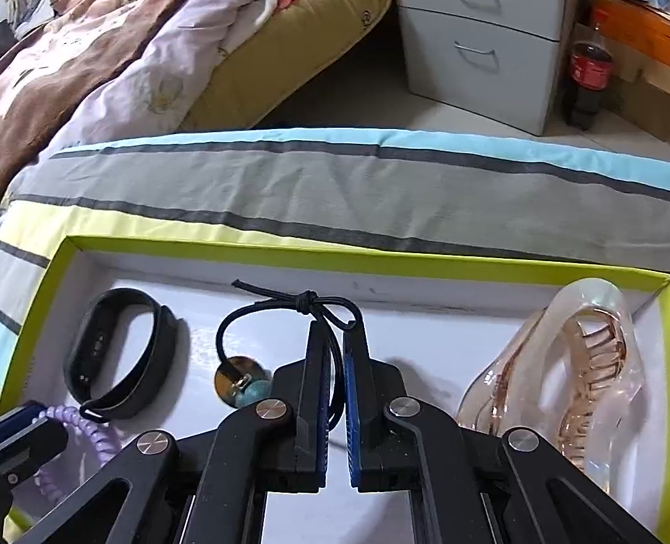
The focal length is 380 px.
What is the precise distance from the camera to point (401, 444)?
70mm

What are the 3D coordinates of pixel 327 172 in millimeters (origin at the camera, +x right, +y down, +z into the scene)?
(-4, -50, 187)

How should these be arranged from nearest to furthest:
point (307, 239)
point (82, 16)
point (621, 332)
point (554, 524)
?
point (554, 524) → point (621, 332) → point (307, 239) → point (82, 16)

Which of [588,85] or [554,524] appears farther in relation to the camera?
[588,85]

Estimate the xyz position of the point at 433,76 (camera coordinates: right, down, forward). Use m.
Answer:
(0.248, -0.483, 0.836)

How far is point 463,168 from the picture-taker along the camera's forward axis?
17.2 centimetres

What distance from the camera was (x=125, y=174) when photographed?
229 mm

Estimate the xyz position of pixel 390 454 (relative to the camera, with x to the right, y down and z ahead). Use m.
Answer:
(0.011, 0.036, 0.068)

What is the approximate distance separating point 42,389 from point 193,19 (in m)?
0.556

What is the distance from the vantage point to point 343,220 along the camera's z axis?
17.3cm

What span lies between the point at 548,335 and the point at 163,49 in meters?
0.577

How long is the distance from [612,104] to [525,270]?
3.283ft

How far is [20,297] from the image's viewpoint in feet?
0.659

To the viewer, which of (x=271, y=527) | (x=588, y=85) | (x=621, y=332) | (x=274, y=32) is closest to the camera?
(x=621, y=332)

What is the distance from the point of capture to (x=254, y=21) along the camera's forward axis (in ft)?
1.823

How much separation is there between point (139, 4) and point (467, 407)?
1.037 m

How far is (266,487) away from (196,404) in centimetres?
9.2

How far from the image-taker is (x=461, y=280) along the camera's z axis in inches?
4.91

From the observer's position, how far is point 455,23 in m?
0.665

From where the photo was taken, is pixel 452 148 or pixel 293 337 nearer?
pixel 293 337

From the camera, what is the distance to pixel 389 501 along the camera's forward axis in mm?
114

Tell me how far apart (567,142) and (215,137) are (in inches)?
33.57

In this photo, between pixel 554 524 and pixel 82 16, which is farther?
pixel 82 16
